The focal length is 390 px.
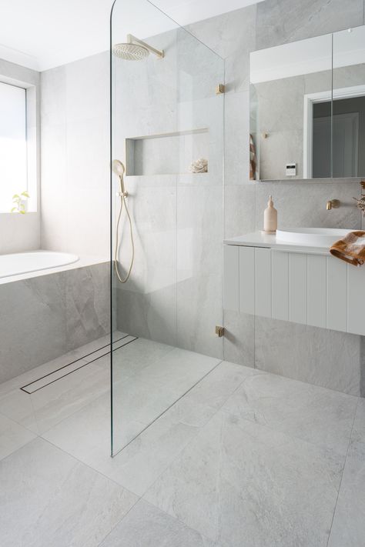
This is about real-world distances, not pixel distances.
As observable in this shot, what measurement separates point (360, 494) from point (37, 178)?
141 inches

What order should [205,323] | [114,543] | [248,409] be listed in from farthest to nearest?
[205,323] > [248,409] > [114,543]

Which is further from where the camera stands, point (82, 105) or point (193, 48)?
point (82, 105)

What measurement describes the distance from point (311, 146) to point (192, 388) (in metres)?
1.56

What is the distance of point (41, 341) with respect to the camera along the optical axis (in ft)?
8.89

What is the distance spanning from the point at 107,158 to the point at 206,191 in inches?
52.7

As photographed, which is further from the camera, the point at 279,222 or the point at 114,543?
the point at 279,222

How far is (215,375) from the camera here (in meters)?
2.53

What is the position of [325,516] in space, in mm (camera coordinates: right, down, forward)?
(524, 893, 1431)

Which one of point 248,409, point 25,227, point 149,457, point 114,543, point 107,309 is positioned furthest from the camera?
point 25,227

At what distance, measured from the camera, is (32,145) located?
12.4 feet

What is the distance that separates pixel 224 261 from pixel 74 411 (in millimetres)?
1151

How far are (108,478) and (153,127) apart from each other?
62.5 inches

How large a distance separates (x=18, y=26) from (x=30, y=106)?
85 centimetres

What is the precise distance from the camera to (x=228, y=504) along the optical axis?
1.49 meters

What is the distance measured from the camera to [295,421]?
204 centimetres

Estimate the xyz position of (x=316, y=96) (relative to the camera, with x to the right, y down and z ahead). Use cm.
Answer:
(73, -96, 212)

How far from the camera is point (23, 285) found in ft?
8.39

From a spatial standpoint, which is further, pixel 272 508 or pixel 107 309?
pixel 107 309

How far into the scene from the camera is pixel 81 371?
2615 millimetres

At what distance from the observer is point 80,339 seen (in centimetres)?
302

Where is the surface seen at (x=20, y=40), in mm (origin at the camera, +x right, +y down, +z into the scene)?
(-1344, -1935, 3234)

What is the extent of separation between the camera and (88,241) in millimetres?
3553
